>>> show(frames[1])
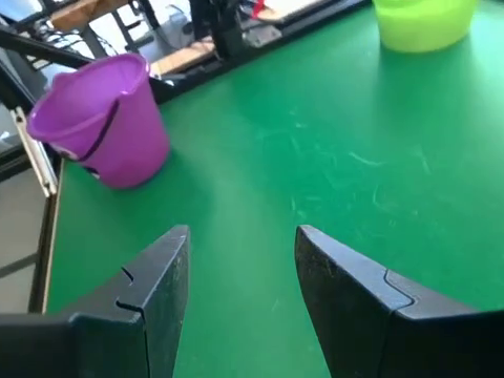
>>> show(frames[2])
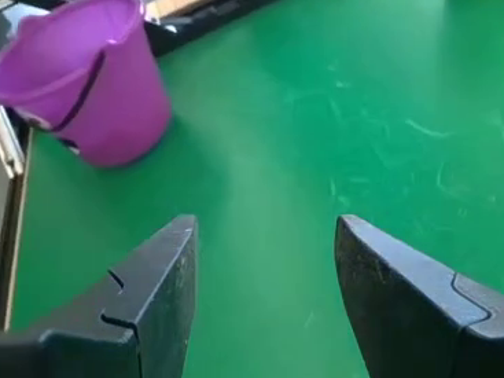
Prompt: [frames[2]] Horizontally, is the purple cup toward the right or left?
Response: left

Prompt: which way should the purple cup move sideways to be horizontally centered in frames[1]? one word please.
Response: right

